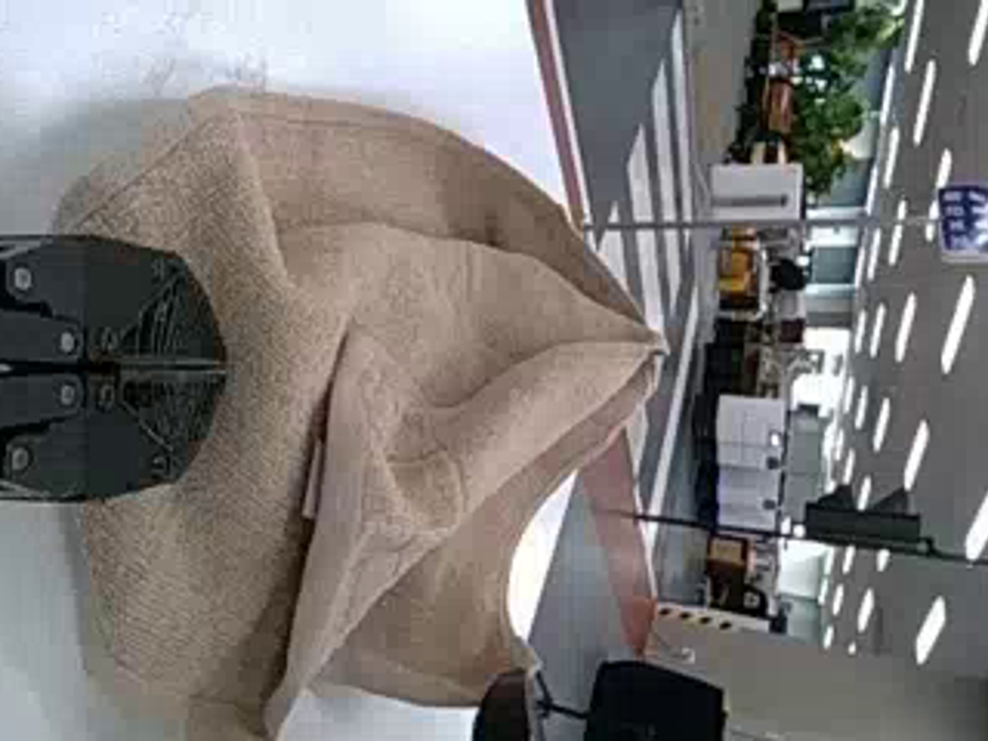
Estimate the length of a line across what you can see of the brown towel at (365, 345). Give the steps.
Actual size ~ 27.0 cm
Opposite edges: (346, 105), (393, 696)
Size in pixels = sqrt((393 - 346)**2 + (696 - 105)**2) = 593 px
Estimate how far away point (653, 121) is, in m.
4.870
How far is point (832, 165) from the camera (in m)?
9.202
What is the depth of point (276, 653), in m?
0.226
